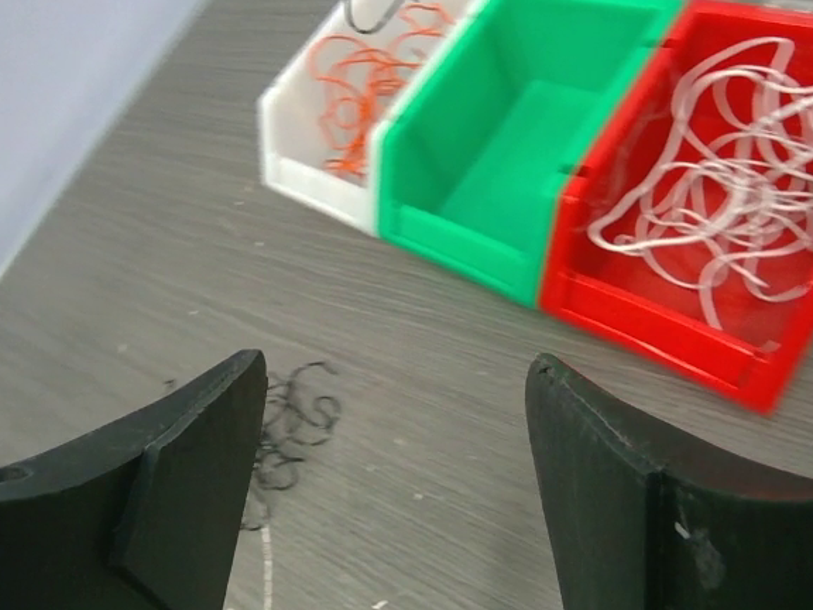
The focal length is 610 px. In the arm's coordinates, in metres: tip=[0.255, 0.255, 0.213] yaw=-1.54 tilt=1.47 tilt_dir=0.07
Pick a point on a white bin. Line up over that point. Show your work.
White bin: pixel (297, 150)
Where the gripper would land: (553, 531)
Gap right in the picture ≈ -0.145 m
Gap up in the picture ≈ 0.277 m
Picture right, in the arm's axes = (cos(yaw), sin(yaw)) = (cos(-1.54), sin(-1.54)) = (0.031, -1.000)
Picture up, in the arm's axes = (-sin(yaw), cos(yaw)) = (1.000, 0.031)
Move = gap right × picture right + gap up × picture up = -0.145 × (0.031, -1.000) + 0.277 × (1.000, 0.031) = (0.273, 0.154) m
Goal = tip + move = (0.255, 0.255) + (0.273, 0.154) = (0.528, 0.409) m
Length of the move = √(0.273² + 0.154²) = 0.313 m
Lined up to begin with (within 0.02 m)? 0.313 ≥ 0.02, so no
